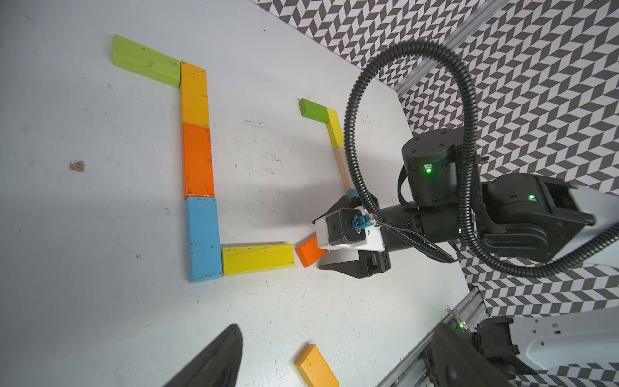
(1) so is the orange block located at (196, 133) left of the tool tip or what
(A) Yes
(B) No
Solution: A
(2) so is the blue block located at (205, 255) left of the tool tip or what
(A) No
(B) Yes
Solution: B
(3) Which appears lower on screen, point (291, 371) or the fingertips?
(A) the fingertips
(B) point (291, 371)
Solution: B
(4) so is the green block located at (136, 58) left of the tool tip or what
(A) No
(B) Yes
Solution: B
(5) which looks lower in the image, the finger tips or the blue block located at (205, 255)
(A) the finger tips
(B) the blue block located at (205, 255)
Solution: A
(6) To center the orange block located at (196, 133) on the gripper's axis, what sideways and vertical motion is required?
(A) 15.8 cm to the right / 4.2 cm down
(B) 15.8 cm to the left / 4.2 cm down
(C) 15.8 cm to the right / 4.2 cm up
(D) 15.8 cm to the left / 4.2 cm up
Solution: D
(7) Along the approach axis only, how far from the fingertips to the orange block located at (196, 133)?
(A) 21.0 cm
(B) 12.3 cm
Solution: A
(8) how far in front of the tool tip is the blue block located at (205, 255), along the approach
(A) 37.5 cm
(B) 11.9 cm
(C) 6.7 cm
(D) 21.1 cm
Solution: B
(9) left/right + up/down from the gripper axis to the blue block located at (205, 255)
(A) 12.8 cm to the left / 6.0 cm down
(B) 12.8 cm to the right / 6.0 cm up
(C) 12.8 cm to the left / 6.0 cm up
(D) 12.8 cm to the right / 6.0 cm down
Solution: A
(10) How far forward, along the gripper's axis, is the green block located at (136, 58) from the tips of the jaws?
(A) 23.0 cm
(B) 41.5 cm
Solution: A
